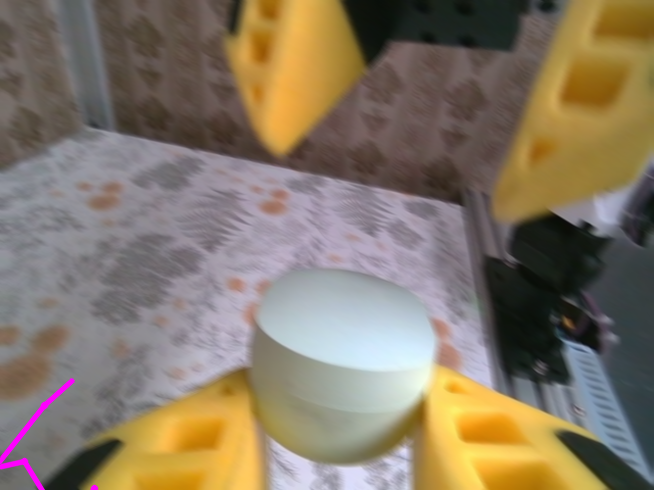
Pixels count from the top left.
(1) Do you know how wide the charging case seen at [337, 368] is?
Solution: 35 millimeters.
